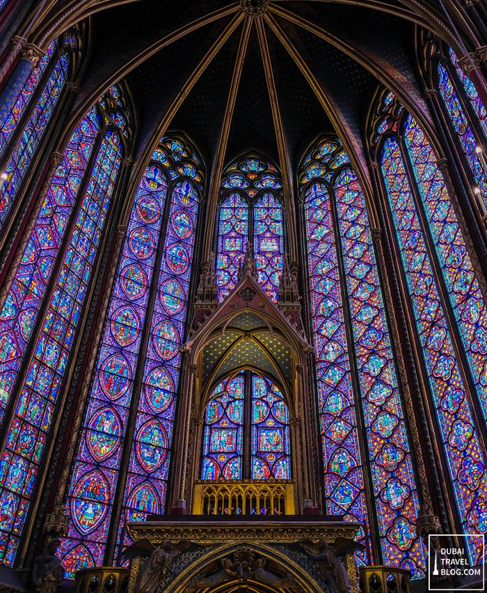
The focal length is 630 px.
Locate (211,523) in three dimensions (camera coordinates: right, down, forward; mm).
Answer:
(-416, 2979, 8219)

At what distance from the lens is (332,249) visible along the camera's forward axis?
50.2ft

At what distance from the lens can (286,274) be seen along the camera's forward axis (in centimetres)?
1267

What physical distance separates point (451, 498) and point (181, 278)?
773 centimetres

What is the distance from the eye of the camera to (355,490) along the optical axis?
1150cm

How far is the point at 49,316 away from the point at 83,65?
6.28 meters

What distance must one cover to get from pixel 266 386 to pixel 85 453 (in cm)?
397

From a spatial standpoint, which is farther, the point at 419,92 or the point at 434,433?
the point at 419,92

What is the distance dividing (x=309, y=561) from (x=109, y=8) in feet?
38.2

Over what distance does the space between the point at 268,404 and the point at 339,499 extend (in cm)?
242

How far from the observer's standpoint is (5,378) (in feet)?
33.6

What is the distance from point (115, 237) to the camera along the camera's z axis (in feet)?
46.2

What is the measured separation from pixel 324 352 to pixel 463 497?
452cm

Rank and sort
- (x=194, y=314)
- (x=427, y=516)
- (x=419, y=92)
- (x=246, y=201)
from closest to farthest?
(x=427, y=516) < (x=194, y=314) < (x=419, y=92) < (x=246, y=201)

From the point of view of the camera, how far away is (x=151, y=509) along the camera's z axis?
1130 cm

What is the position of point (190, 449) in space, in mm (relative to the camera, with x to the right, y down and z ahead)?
(-838, 2442, 9984)

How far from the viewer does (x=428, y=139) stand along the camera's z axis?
43.1 ft

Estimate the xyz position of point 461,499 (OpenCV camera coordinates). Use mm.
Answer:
(3470, 3221, 9953)

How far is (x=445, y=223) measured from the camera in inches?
490

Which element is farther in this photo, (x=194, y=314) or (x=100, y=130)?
(x=100, y=130)

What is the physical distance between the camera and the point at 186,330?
1405cm

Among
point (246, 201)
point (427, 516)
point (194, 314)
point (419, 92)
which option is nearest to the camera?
point (427, 516)
